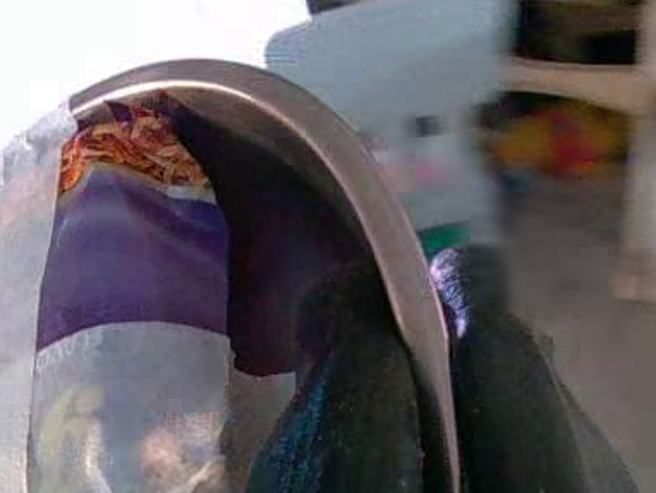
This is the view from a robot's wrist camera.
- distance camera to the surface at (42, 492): 9.3 centimetres
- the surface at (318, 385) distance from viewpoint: 6.9 centimetres
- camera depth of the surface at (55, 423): 9.7 centimetres
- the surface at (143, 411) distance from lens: 9.7 centimetres
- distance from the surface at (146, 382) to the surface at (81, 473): 1.5 centimetres
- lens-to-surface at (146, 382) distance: 9.9 centimetres
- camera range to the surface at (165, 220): 11.8 centimetres
